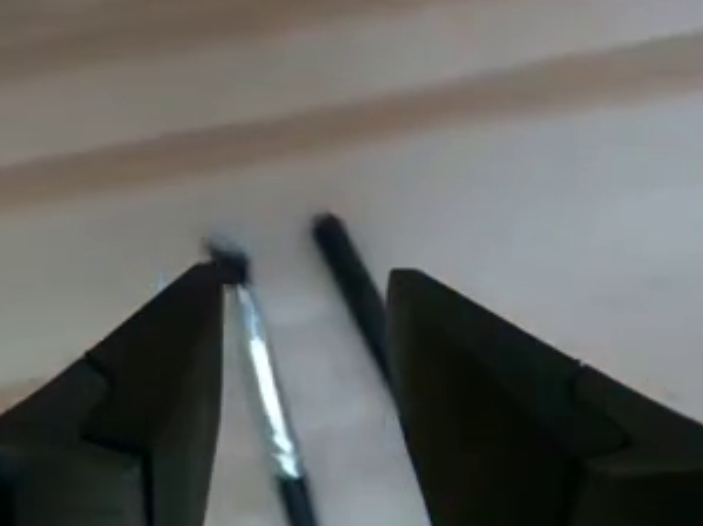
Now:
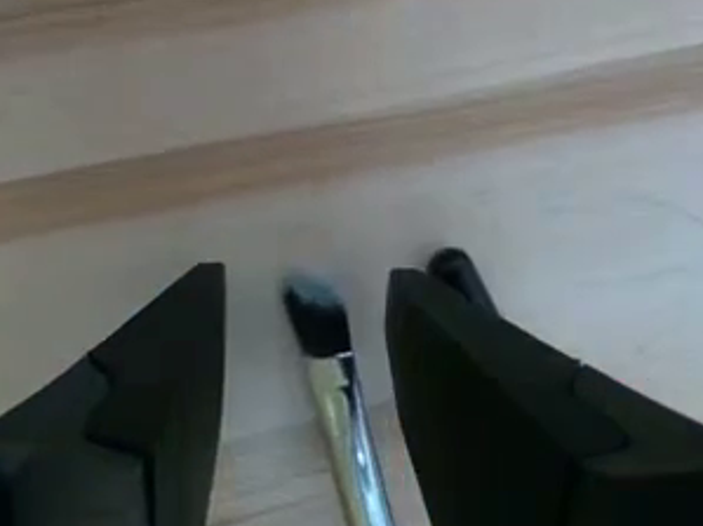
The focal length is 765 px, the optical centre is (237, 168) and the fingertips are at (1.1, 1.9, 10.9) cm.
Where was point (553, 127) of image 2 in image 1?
[417, 124]
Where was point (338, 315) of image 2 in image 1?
[244, 259]
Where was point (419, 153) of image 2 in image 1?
[320, 144]
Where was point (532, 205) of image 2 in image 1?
[401, 181]
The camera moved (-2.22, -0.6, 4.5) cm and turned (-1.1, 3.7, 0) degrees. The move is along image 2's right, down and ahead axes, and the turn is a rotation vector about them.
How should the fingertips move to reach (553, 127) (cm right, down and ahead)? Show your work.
Same point in image 1: (417, 124)
Lens distortion: small
Corrected for the turn = (417, 124) rotated by (1.1, -3.7, 0) degrees = (366, 110)
Parallax in x = 366 - 553 = -187 px
Pixels from centre = 366 - 237 = 129 px
Depth = (focal length * move right - pixels from centre * move ahead) / parallax = (765 * (-2.22) - 129 * 4.5) / (-187) = (-1698.3 - 580.5) / (-187) = -2278.8 / (-187) = 12.2 cm
Right of the camera = (x - centre x) * depth / focal length = (553 - 237) * 12.2 / 765 = 5.0 cm
Down from the camera = (y - centre y) * depth / focal length = (127 - 168) * 12.2 / 765 = -0.7 cm
From the fingertips = (right, down, depth) - fingertips = (5.0, -0.7, 12.2) - (1.1, 1.9, 10.9) = (3.9, -2.6, 1.3) cm
Between the fingers? no
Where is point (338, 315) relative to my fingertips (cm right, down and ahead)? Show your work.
Same point in image 1: (244, 259)
Lens distortion: small
Corrected for the turn = (244, 259) rotated by (1.1, -3.7, 0) degrees = (195, 244)
Parallax in x = 195 - 338 = -143 px
Pixels from centre = 195 - 237 = -42 px
Depth = (focal length * move right - pixels from centre * move ahead) / parallax = (765 * (-2.22) - (-42) * 4.5) / (-143) = (-1698.3 - (-189)) / (-143) = -1509.3 / (-143) = 10.6 cm
Right of the camera = (x - centre x) * depth / focal length = (338 - 237) * 10.6 / 765 = 1.4 cm
Down from the camera = (y - centre y) * depth / focal length = (315 - 168) * 10.6 / 765 = 2.0 cm
From the fingertips = (right, down, depth) - fingertips = (1.4, 2.0, 10.6) - (1.1, 1.9, 10.9) = (0.3, 0.1, -0.3) cm
Between the fingers? yes
